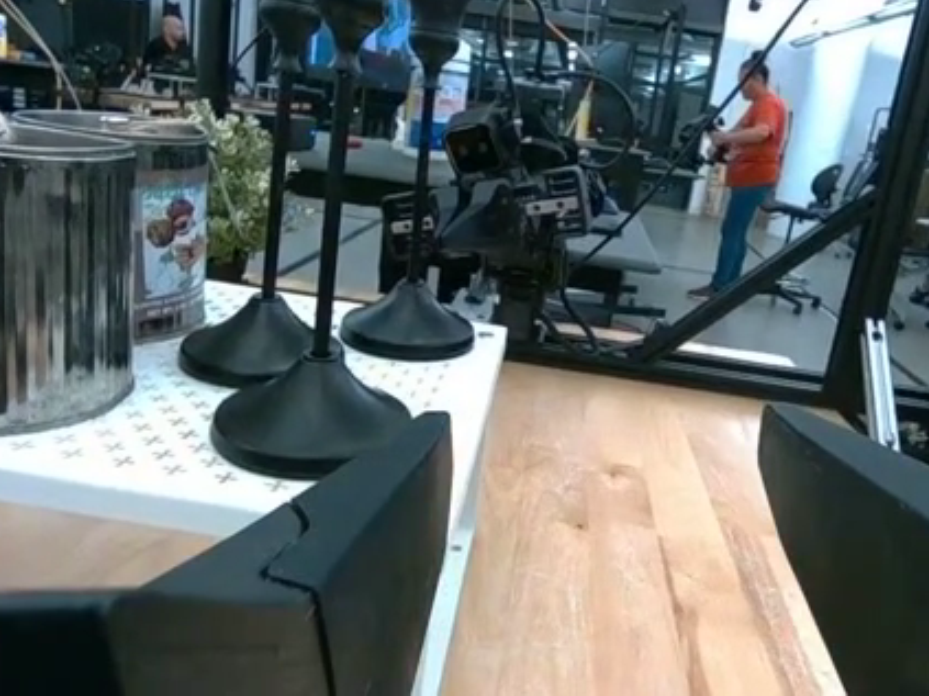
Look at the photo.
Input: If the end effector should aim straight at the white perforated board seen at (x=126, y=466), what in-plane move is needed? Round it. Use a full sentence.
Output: The horizontal and vertical correction to target the white perforated board is 14 centimeters left and 7 centimeters down.
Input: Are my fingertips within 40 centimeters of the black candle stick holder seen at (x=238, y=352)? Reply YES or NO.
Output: YES.
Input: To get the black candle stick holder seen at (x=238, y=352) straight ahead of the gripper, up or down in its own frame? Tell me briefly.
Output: Move the gripper down.
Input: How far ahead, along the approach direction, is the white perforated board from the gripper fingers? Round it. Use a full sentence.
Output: The along-axis distance from the fingertips to the white perforated board works out to 9 centimeters.
